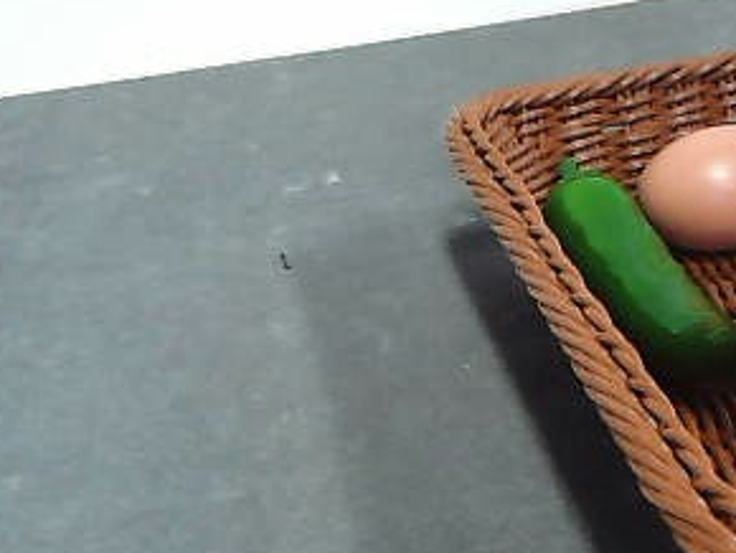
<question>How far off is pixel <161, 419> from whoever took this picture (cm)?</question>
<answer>40.3 cm.</answer>
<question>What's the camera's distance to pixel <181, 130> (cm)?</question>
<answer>67.1 cm.</answer>
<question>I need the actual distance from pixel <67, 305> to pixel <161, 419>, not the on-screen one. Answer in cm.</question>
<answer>11.1 cm.</answer>
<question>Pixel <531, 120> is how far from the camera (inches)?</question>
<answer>18.4 in.</answer>
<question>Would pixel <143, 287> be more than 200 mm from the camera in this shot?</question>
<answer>Yes.</answer>
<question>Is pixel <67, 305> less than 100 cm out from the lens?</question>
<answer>Yes.</answer>
